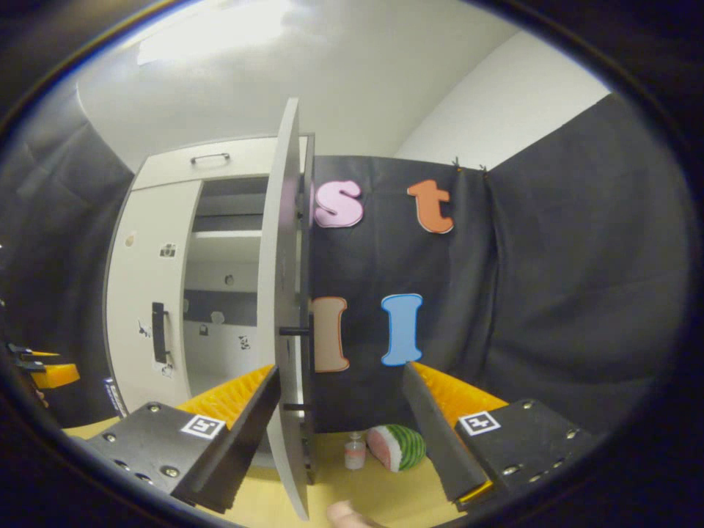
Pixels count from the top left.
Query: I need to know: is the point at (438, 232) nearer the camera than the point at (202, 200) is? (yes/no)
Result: No.
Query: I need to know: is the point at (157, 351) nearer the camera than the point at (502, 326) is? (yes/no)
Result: Yes.
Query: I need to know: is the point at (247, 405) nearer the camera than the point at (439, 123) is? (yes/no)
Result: Yes.
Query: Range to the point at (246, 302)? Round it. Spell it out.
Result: Twenty-eight inches.
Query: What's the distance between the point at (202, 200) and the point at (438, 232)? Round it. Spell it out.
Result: Thirty-five inches.
